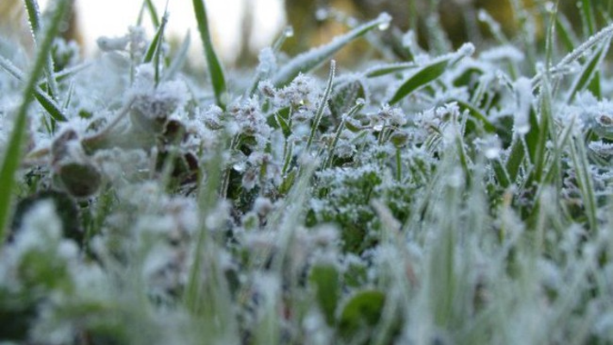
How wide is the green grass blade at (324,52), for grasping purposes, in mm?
4 millimeters.
